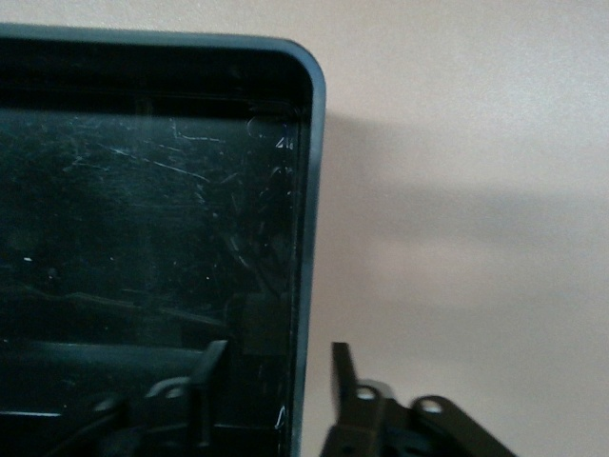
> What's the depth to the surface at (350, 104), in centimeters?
About 19.9 centimeters from the camera.
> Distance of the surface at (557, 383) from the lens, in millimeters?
About 242 millimeters.
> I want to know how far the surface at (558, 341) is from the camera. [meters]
Close to 0.234 meters.
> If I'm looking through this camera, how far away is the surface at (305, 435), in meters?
0.253 meters, roughly.
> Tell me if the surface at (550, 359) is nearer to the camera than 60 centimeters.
Yep.
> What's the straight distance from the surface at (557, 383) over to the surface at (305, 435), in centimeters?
That's roughly 17.2 centimeters.
